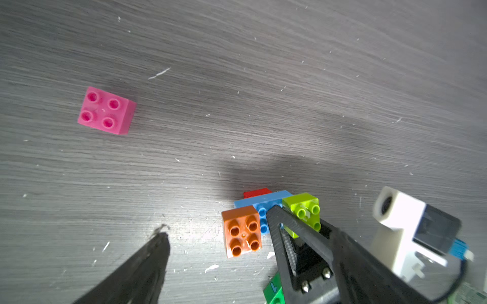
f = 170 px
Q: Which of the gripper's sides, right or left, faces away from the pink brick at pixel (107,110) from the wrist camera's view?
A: right
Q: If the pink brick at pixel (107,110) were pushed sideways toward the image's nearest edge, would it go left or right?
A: left
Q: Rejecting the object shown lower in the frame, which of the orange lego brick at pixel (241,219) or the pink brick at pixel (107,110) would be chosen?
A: the pink brick
